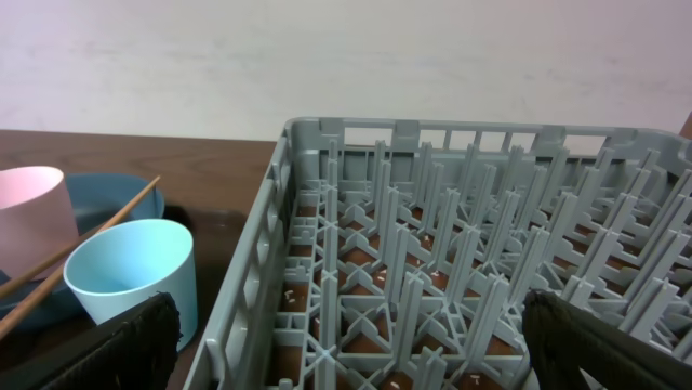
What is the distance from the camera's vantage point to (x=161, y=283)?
0.695 feet

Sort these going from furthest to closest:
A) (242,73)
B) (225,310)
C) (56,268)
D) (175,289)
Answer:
(242,73) → (56,268) → (175,289) → (225,310)

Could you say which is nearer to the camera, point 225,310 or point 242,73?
point 225,310

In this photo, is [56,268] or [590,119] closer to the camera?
[56,268]

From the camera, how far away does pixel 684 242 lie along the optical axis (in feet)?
0.87

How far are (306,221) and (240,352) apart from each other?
21.1 cm

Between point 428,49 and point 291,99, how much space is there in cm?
22.6

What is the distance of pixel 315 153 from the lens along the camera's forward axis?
16.71 inches

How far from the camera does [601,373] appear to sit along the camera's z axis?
0.06 meters

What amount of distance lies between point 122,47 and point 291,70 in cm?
26.7

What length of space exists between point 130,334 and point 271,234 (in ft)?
0.70

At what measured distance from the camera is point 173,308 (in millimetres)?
95

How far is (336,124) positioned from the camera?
413mm

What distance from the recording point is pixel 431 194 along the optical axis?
1.271 feet

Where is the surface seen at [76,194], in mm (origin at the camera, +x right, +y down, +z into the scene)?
(-301, 1, 393)

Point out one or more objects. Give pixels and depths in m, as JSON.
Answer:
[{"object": "blue cup", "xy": [136, 275], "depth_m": 0.265}]

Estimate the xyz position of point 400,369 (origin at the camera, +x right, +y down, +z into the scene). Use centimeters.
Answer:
(4.1, 12.7, 25.1)

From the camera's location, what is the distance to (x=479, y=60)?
525mm
